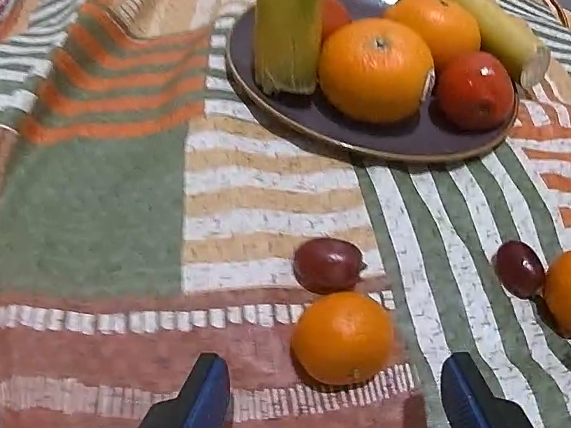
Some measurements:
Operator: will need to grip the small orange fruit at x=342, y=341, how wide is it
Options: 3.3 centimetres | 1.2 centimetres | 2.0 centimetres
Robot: 3.3 centimetres
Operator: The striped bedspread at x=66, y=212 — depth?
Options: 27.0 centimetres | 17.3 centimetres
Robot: 17.3 centimetres
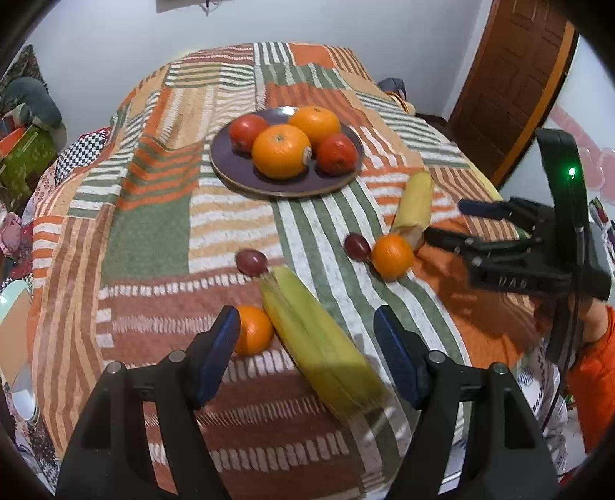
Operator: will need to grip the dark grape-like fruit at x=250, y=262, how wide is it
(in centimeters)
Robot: 2.6 centimetres
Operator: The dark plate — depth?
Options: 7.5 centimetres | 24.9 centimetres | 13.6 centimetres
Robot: 24.9 centimetres
